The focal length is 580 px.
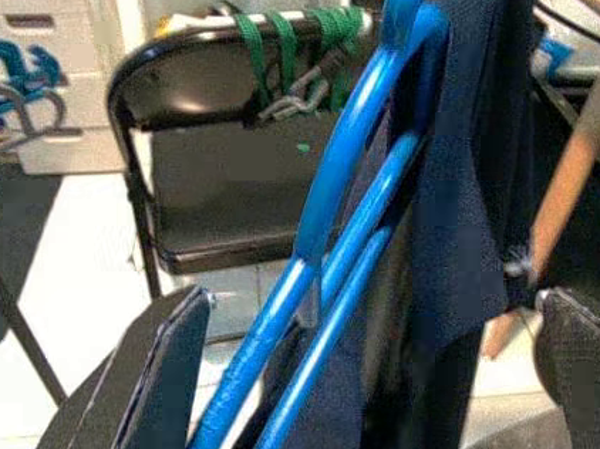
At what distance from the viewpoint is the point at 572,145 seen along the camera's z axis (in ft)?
2.753

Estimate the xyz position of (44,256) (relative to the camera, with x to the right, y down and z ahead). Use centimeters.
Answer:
(-53.0, 6.6, 120.5)

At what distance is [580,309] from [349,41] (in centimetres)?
57.7

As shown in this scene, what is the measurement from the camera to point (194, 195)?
0.889 metres

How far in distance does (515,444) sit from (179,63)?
1.681 ft

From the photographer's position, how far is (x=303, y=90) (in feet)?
2.281

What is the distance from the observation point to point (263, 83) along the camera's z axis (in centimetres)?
67.8

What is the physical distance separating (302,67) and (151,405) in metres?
0.626

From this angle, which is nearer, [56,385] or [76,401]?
[76,401]

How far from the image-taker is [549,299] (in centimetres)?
11.1

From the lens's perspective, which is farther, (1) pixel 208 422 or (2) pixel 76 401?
(1) pixel 208 422

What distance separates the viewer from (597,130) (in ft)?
2.665

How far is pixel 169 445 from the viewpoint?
84 mm

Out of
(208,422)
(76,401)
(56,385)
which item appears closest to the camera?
(76,401)

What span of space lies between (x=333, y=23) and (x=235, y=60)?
0.398ft

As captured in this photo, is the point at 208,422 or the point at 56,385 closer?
the point at 208,422

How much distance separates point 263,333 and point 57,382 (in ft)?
2.280

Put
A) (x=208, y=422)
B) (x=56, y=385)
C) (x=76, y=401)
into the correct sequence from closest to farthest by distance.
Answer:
(x=76, y=401) < (x=208, y=422) < (x=56, y=385)

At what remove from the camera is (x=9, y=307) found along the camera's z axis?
0.629 m

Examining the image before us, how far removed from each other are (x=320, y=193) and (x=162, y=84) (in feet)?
2.040

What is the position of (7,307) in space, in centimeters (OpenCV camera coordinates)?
(-31.5, 8.9, 62.8)

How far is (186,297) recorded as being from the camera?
0.323 ft

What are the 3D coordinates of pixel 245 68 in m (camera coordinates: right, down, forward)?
(-0.065, -0.183, 0.667)
